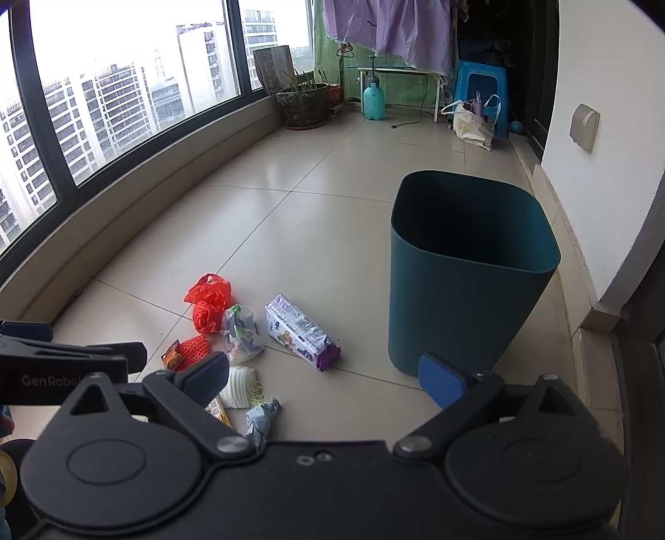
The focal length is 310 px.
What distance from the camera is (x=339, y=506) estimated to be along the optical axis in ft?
0.135

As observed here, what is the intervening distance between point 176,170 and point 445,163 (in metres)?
1.094

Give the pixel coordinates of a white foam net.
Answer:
(241, 384)

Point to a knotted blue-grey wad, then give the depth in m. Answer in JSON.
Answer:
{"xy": [262, 418], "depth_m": 0.457}

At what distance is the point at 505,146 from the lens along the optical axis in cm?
133.9

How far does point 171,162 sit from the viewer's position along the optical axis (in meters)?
1.039

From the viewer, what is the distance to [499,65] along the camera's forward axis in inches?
47.95

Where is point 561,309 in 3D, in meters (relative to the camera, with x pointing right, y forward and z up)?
(0.549, 0.588, -0.063)

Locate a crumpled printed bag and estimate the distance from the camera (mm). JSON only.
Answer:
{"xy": [242, 335], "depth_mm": 573}

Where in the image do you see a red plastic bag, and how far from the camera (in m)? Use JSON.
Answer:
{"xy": [208, 305], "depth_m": 0.620}

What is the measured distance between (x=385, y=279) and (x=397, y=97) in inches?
61.44

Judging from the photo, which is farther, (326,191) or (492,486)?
(326,191)

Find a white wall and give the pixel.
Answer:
[603,166]

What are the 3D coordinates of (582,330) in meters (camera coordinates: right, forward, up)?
(0.539, 0.496, -0.102)

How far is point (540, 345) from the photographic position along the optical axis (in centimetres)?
53.3

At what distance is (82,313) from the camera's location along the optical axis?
0.701 metres

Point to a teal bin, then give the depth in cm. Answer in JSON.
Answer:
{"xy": [470, 278], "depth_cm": 31.9}

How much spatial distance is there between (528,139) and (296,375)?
1.664 meters

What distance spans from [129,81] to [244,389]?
1183 millimetres

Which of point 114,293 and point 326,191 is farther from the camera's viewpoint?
point 326,191

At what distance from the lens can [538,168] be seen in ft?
2.983

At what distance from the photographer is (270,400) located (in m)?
0.516

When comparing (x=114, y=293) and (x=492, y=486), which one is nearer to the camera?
(x=492, y=486)
